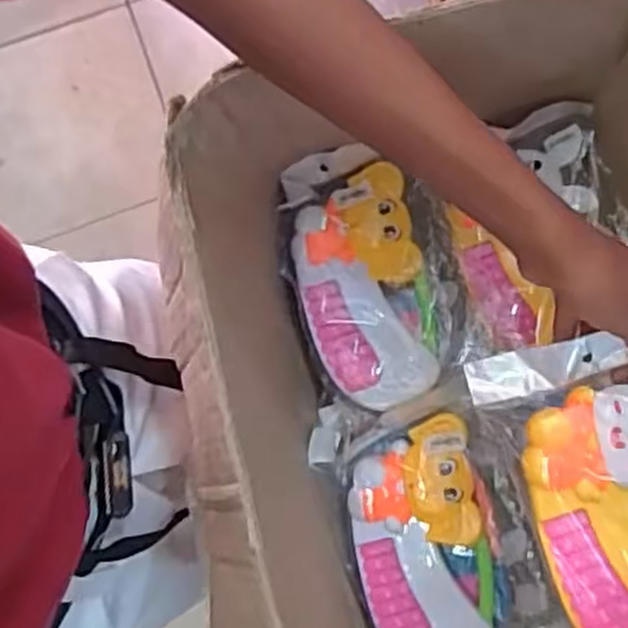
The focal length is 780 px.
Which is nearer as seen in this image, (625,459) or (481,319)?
(625,459)

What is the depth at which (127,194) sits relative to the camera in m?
1.477

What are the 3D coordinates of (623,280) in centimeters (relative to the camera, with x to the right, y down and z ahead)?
(17.1, -1.8, 41.0)

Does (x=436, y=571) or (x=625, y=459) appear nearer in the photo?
(x=625, y=459)

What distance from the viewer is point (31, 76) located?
1.533 m

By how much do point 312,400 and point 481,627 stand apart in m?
0.223

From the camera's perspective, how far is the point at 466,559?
2.133ft

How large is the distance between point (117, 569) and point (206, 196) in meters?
0.245

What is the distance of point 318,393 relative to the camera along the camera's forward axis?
0.675m

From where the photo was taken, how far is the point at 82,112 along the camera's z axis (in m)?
1.520

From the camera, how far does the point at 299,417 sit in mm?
644

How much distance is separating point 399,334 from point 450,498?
0.135 m

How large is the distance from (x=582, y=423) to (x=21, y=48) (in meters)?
1.395

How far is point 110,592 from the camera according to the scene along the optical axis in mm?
533

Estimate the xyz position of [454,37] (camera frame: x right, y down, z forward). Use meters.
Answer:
(0.084, -0.165, 0.453)

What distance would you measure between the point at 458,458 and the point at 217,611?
230 mm

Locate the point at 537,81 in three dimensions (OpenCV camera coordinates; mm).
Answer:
(165, -172, 553)

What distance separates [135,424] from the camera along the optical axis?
56.0 cm

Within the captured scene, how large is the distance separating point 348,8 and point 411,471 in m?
0.383

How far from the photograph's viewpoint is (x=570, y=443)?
0.474m
